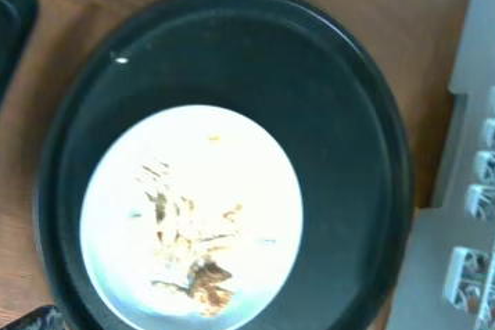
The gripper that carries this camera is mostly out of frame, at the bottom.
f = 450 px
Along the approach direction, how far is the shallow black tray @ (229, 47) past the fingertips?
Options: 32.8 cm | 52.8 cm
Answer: 32.8 cm
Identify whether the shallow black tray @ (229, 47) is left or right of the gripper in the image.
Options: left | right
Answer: left
